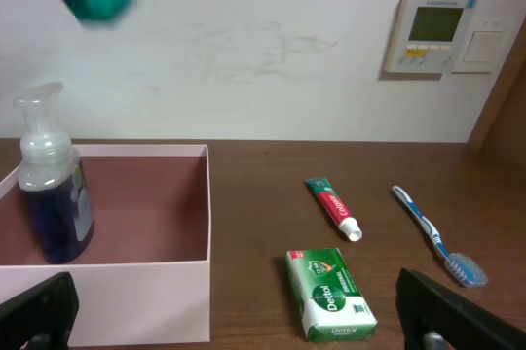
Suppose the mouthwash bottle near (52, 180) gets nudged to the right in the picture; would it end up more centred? yes
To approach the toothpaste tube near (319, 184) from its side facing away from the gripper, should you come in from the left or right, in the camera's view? right
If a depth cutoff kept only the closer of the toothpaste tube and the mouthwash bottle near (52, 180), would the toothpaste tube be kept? no
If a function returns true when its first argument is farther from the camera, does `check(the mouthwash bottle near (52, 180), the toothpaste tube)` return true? no
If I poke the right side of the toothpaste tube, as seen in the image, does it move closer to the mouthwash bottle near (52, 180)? yes
